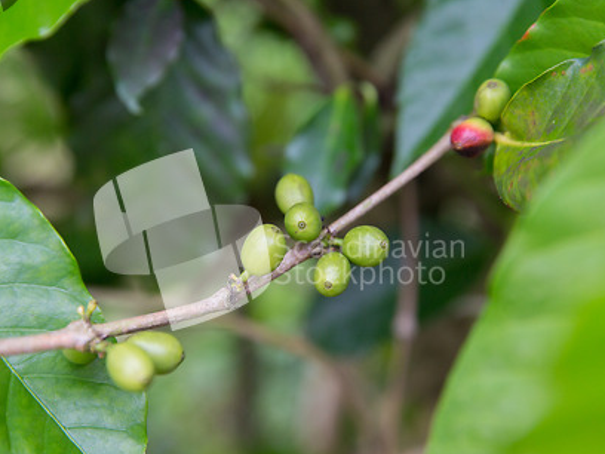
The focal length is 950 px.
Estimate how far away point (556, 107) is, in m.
0.293
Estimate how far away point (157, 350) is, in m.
0.271
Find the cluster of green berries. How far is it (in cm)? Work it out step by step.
Position in the image: (310, 230)
Endpoints: (258, 226), (384, 258)
Span in the image = √((384 − 258)² + (258 − 226)²) = 130 px
Actual span ≈ 3.9 cm
Distance = focal length × actual span ÷ span in the image = 950 × 3.9 ÷ 130 = 28.5 cm
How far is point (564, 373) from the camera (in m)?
0.225
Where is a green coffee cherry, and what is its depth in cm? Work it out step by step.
Position in the image: (160, 350)
Endpoints: (137, 334), (180, 362)
Span in the image = √((180 − 137)² + (362 − 334)²) = 51 px
Actual span ≈ 1.5 cm
Distance = focal length × actual span ÷ span in the image = 950 × 1.5 ÷ 51 = 27.9 cm
